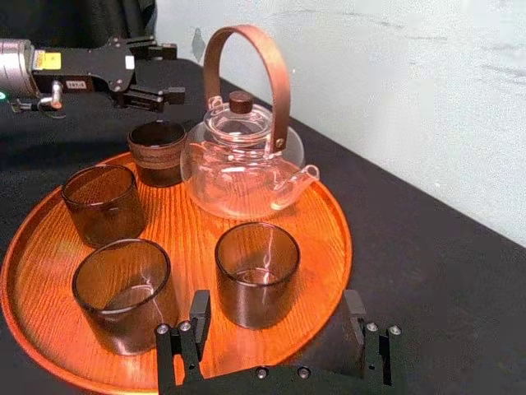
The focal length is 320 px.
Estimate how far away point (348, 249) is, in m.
0.31
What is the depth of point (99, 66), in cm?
34.3
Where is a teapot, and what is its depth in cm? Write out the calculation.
Location: (243, 172)
Endpoints: (208, 43), (263, 216)
Size in pixels = √((263 − 208)² + (216 − 43)²) = 182 px
Actual size ≈ 18.5 cm
Distance from the camera = focal length × actual size ÷ size in pixels = 320 × 18.5 ÷ 182 = 32.5 cm
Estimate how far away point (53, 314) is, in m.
0.26
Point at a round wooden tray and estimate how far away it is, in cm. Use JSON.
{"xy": [46, 321], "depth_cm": 25.5}
